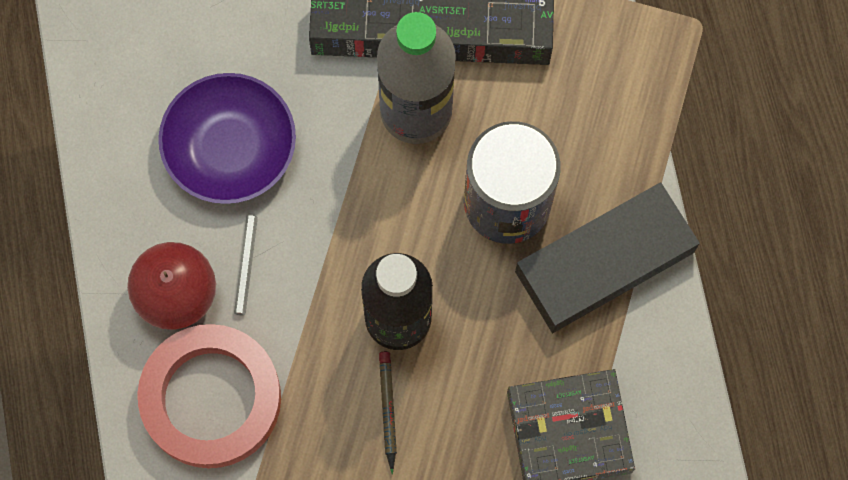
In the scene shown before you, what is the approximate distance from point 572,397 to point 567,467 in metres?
0.057

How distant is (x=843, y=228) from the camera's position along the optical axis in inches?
99.22

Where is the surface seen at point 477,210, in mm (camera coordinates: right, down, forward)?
(43, -24, 1481)

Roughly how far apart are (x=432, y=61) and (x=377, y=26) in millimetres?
142

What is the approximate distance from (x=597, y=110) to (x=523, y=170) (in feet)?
0.517

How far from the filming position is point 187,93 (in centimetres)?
155.0

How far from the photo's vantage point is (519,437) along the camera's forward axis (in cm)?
147.1

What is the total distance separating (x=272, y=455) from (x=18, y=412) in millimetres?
1045

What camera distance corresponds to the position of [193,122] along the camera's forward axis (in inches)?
61.46

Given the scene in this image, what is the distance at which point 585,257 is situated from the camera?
1.504m

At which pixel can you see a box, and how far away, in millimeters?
(461,20), 1548 millimeters

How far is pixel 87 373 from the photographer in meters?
2.463

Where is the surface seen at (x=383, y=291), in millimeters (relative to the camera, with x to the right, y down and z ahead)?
(-31, 39, 1384)

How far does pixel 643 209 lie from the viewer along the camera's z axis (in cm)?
151.4

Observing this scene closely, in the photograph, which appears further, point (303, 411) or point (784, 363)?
point (784, 363)

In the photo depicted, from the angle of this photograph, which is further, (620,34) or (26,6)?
(26,6)

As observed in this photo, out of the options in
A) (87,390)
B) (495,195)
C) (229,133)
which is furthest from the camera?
(87,390)

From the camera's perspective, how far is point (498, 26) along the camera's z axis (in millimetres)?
1547
